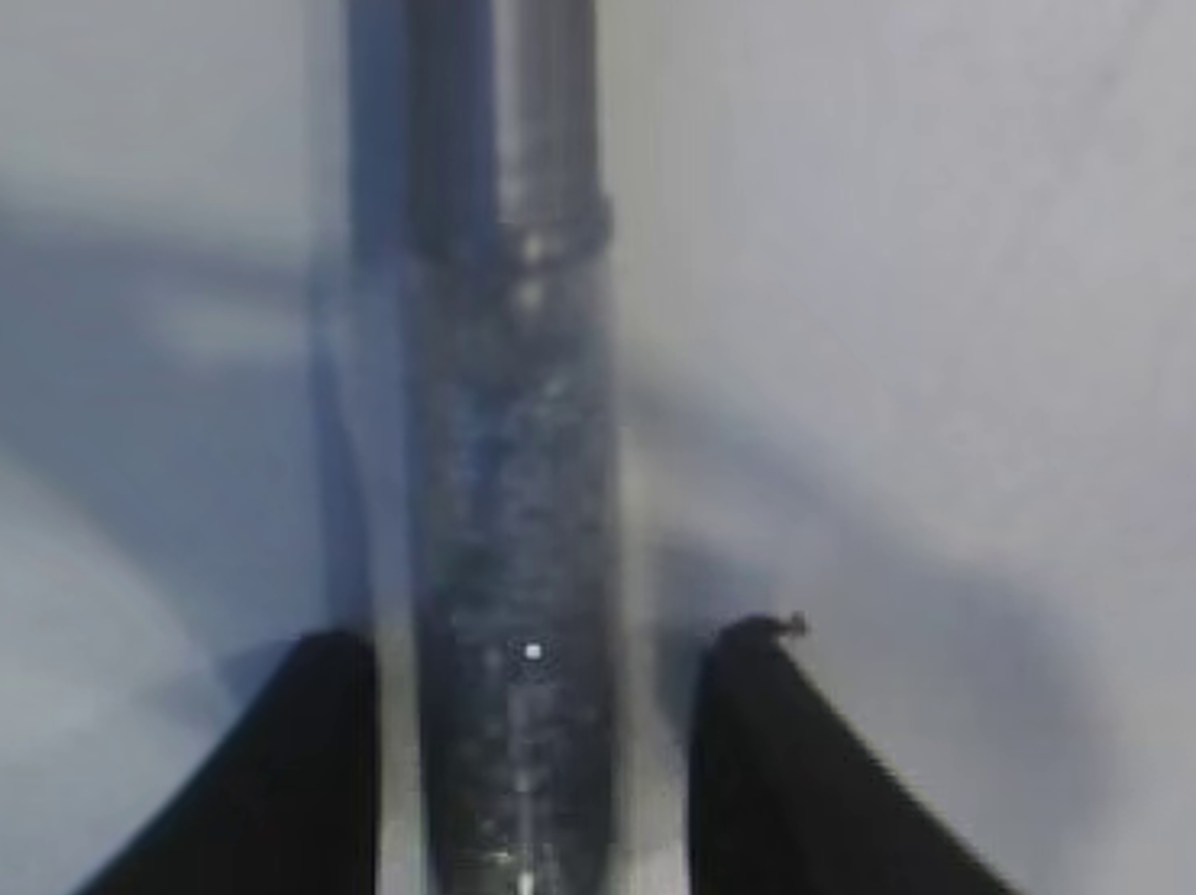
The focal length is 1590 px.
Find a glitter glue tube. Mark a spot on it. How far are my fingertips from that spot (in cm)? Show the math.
Where the fingertips would meet: at (539, 745), depth ~ 12.0 cm
Glitter glue tube: at (512, 395), depth ~ 10.5 cm
Forward = object depth - fingertip depth = 10.5 - 12.0 = -1.5 cm
Right of the fingertips ~ -0.2 cm
Down from the fingertips ~ -2.7 cm
Total distance = sqrt(forward**2 + right**2 + down**2) = sqrt((-1.5)**2 + (-0.2)**2 + (-2.7)**2) = 3.1 cm
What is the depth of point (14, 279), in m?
0.107
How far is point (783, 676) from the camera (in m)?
0.109
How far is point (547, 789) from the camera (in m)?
0.113
